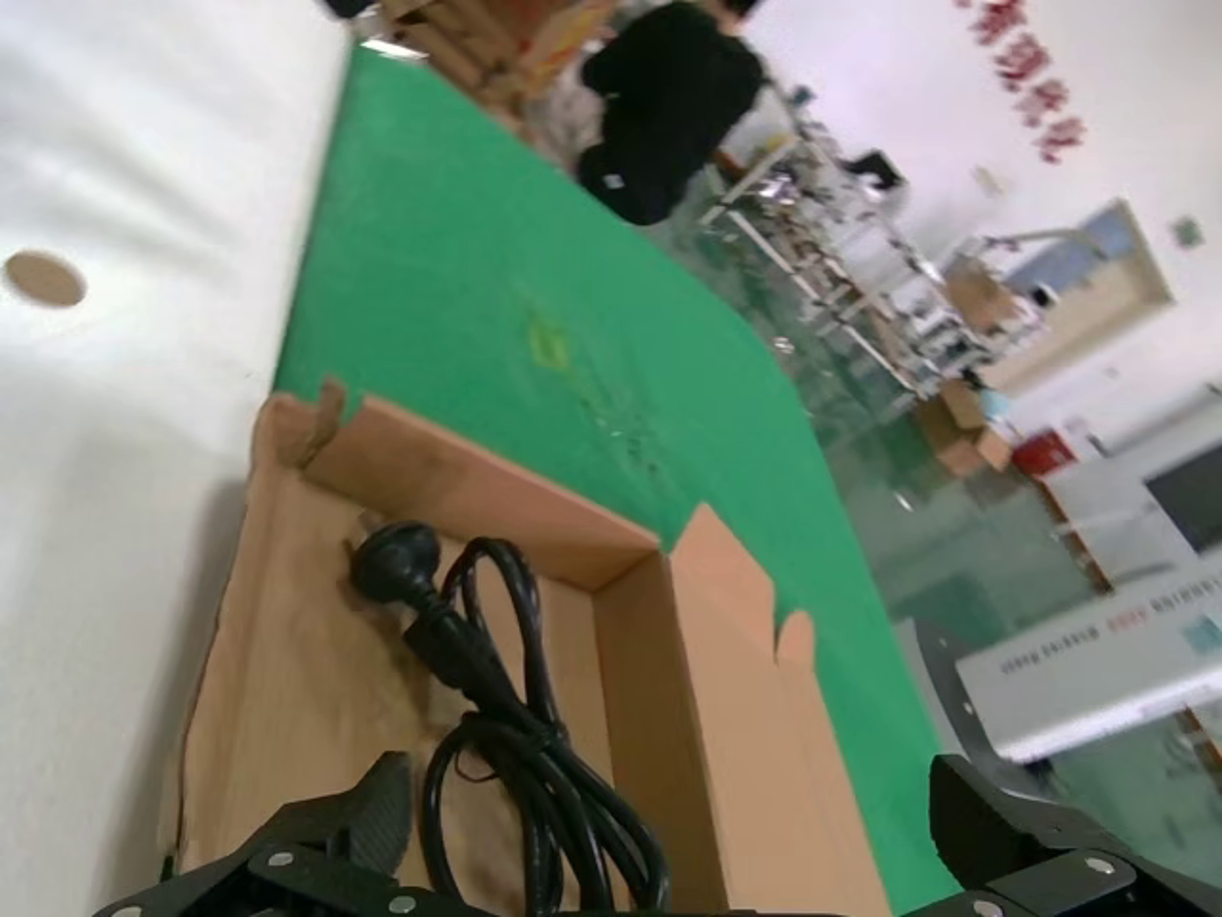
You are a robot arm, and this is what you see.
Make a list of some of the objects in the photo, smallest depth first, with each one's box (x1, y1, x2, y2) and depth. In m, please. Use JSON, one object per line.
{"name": "black power cable", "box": [351, 522, 670, 917], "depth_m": 0.248}
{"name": "open brown cardboard box", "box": [179, 386, 890, 917], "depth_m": 0.356}
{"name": "brown cardboard box", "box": [943, 267, 1018, 334], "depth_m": 4.732}
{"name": "brown cardboard box", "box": [915, 380, 1012, 478], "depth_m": 5.150}
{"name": "red box", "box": [1012, 430, 1079, 478], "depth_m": 6.324}

